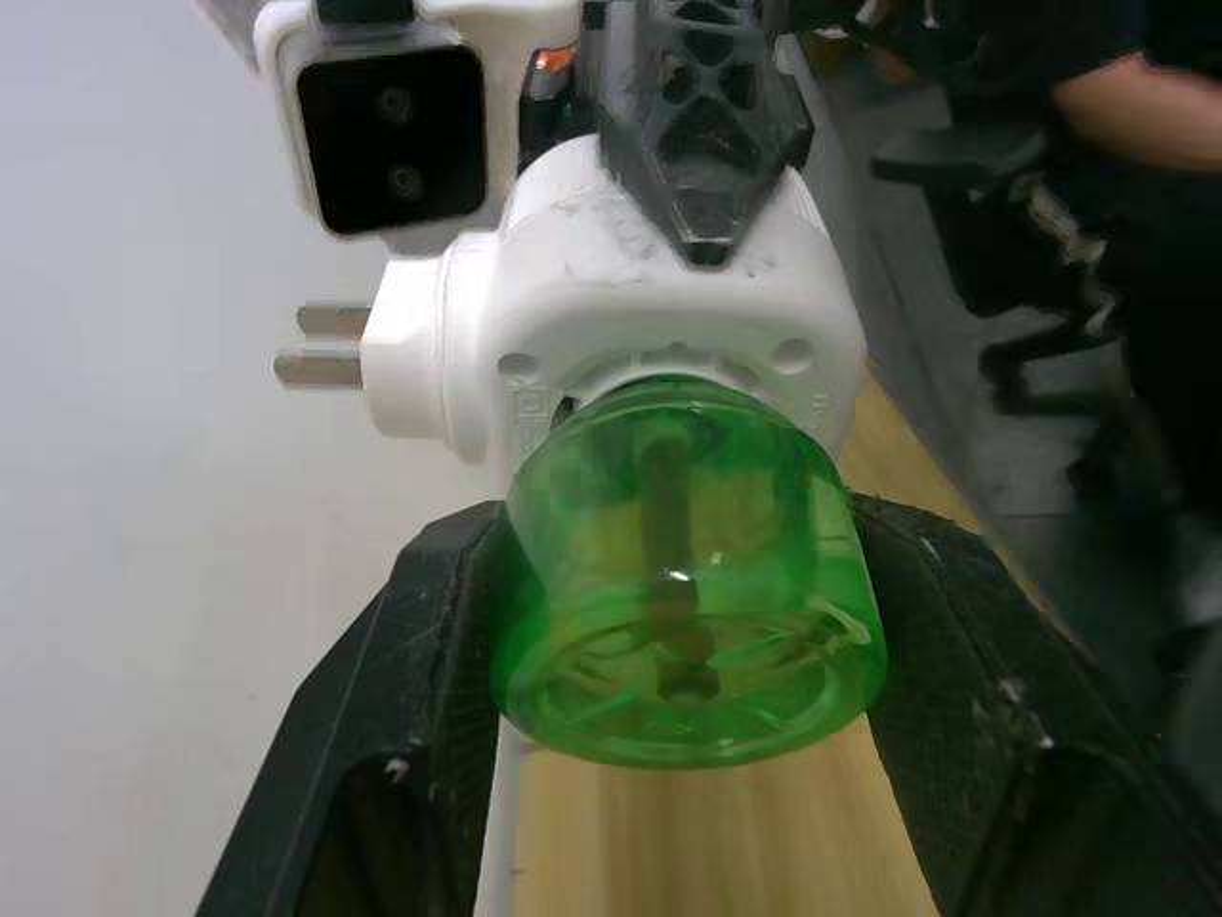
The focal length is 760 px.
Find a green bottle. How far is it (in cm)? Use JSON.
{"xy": [684, 612], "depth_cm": 6.9}
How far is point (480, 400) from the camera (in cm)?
10.4
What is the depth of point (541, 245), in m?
0.097
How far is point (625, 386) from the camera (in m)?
0.089
